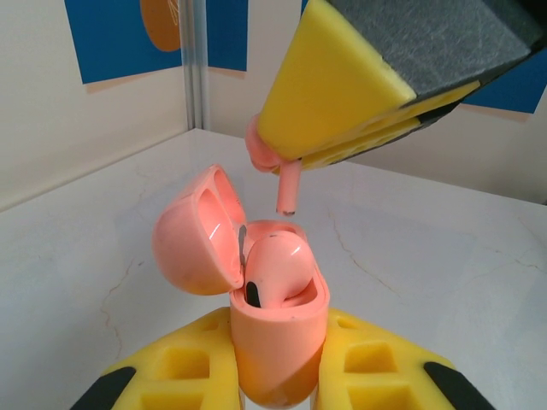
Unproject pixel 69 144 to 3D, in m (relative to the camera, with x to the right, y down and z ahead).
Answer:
(-0.327, -0.096, 0.533)

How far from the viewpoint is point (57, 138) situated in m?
0.511

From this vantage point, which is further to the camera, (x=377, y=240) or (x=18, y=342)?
(x=377, y=240)

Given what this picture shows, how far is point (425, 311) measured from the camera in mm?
327

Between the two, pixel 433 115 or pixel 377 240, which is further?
pixel 377 240

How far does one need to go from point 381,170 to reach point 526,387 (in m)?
0.410

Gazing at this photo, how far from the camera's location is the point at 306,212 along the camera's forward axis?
47.7cm

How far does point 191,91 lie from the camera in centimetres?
76.2

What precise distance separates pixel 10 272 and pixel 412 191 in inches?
21.46

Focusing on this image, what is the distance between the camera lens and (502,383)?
266 millimetres

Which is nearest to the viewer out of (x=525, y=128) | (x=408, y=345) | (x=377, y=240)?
(x=408, y=345)

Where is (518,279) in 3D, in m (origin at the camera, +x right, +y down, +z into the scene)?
(0.275, 0.085, 0.374)

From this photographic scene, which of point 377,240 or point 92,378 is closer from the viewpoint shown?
point 92,378

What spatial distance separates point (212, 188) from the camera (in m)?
0.081

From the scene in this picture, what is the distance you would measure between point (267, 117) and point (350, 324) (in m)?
0.058

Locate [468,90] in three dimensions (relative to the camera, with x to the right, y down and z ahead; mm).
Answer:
(56, -33, 95)

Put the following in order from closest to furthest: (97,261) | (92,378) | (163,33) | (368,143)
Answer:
(368,143) < (92,378) < (97,261) < (163,33)

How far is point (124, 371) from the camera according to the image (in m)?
0.062

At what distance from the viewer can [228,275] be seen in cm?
6.4

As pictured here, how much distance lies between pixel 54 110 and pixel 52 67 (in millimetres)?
61

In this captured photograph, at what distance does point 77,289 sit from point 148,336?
99 mm

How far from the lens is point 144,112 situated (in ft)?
2.174

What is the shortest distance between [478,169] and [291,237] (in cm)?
65.6
